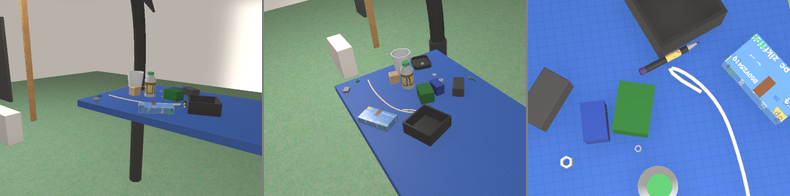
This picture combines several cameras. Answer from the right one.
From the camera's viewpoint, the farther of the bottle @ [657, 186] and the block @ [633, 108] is the block.
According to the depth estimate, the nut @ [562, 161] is 504 millimetres from the camera.
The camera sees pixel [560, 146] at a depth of 517 millimetres.
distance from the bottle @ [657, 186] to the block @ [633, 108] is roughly 130 millimetres
